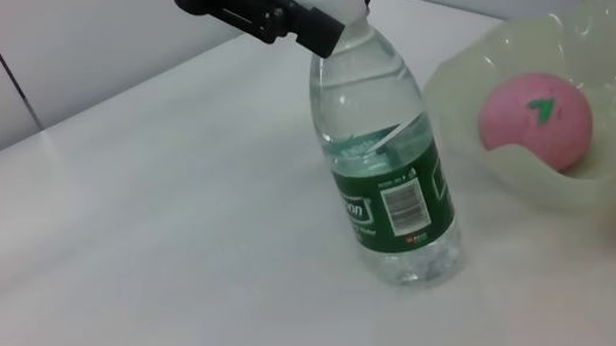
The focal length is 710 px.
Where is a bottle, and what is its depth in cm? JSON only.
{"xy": [373, 128], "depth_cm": 37.0}
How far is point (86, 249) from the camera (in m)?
0.58
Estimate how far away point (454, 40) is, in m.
0.70
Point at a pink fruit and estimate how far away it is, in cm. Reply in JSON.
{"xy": [536, 110], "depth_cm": 44.2}
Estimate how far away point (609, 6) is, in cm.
52.5
